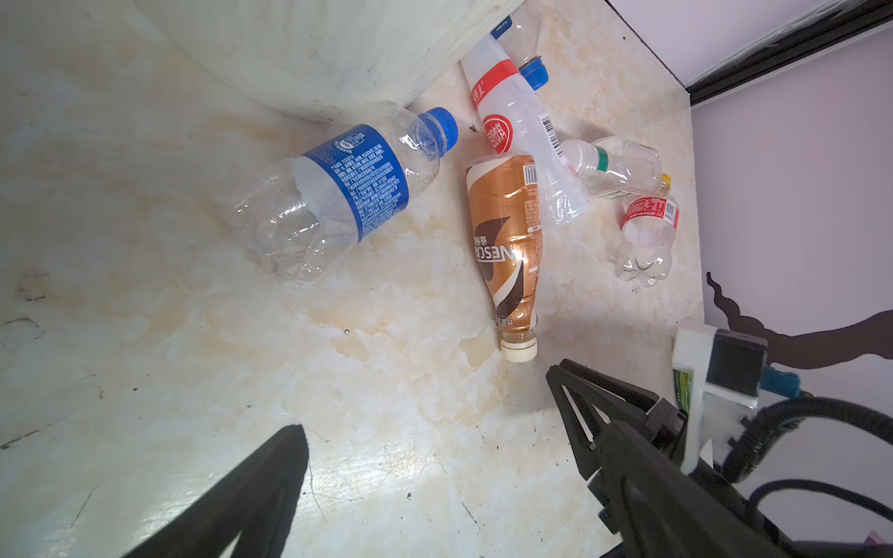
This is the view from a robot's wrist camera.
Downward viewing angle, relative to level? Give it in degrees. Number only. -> 56
